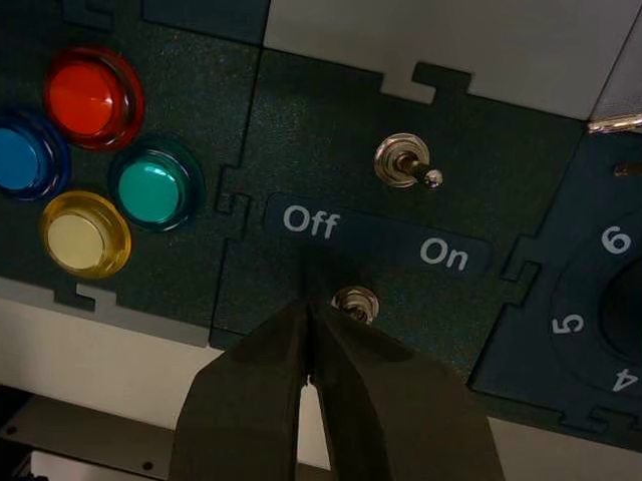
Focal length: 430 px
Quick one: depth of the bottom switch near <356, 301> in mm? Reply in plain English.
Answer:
Estimated at 151 mm.
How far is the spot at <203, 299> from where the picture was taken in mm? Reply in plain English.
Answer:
The spot at <203, 299> sits about 155 mm away.
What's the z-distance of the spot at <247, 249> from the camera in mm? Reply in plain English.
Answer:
The camera is 149 mm from the spot at <247, 249>.
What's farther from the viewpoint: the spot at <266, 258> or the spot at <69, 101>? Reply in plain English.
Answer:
The spot at <266, 258> is the more distant one.
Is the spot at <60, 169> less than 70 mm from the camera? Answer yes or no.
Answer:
no
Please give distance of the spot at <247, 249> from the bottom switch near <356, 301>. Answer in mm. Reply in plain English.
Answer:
The distance is about 42 mm.
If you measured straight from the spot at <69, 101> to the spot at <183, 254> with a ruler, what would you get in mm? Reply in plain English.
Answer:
They're about 61 mm apart.
